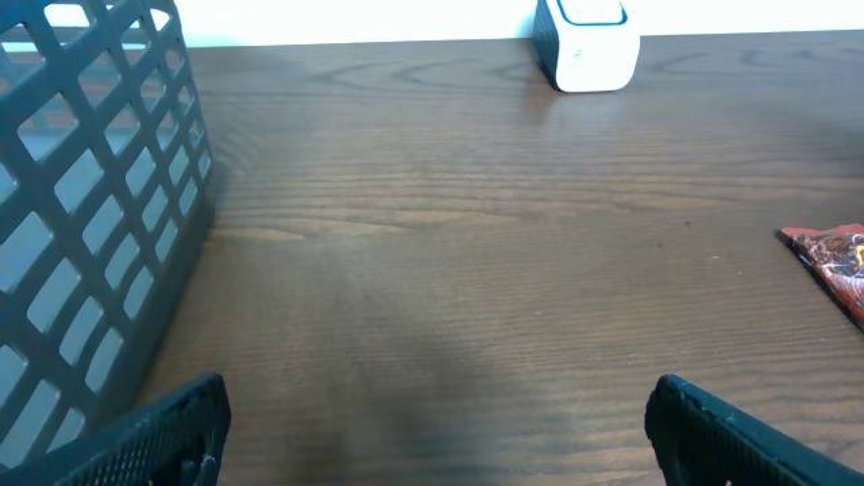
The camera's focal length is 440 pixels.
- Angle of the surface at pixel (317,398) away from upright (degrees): 90
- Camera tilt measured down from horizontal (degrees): 46
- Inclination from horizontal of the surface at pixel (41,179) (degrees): 84
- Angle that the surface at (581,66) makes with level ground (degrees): 88
